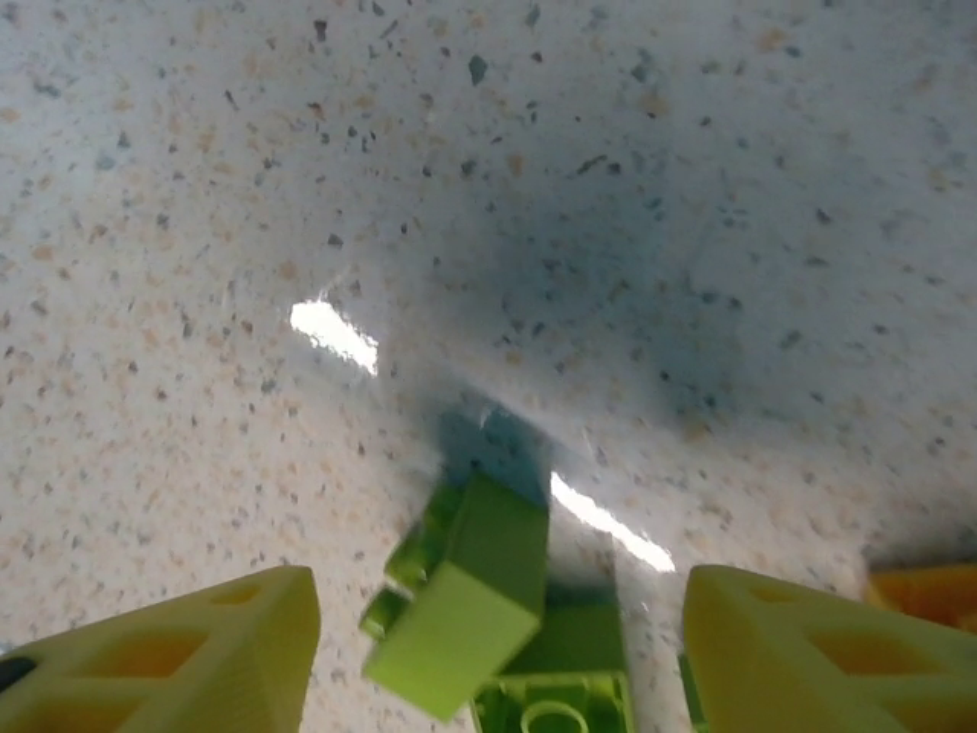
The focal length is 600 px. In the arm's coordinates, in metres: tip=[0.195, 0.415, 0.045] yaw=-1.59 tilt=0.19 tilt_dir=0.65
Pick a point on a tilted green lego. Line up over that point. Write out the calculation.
Tilted green lego: pixel (467, 605)
Going straight down, the gripper lands at: (506, 558)
Error right in the image: about -0.006 m
Error up in the image: about -0.006 m
Image right, in the arm's axes = (cos(yaw), sin(yaw)) = (cos(-1.59), sin(-1.59)) = (-0.019, -1.000)
Image up, in the arm's axes = (-sin(yaw), cos(yaw)) = (1.000, -0.019)
Move = error right * image right + error up * image up = -0.006 * (-0.019, -1.000) + (-0.006) * (1.000, -0.019) = (-0.006, 0.006) m
New position = tip + move = (0.195, 0.415) + (-0.006, 0.006) = (0.189, 0.421) m
Length of the move = sqrt((-0.006)^2 + 0.006^2) = 0.008 m
Lined up already (within 0.02 m)? 0.008 < 0.02, so yes
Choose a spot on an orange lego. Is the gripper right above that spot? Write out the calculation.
Orange lego: pixel (924, 587)
Going straight down, the gripper lands at: (506, 558)
Error right in the image: about 0.079 m
Error up in the image: about -0.014 m
Image right, in the arm's axes = (cos(yaw), sin(yaw)) = (cos(-1.59), sin(-1.59)) = (-0.019, -1.000)
Image up, in the arm's axes = (-sin(yaw), cos(yaw)) = (1.000, -0.019)
Move = error right * image right + error up * image up = 0.079 * (-0.019, -1.000) + (-0.014) * (1.000, -0.019) = (-0.016, -0.079) m
New position = tip + move = (0.195, 0.415) + (-0.016, -0.079) = (0.179, 0.336) m
Length of the move = sqrt((-0.016)^2 + (-0.079)^2) = 0.081 m
Lined up (within 0.02 m)? 0.081 >= 0.02, so no
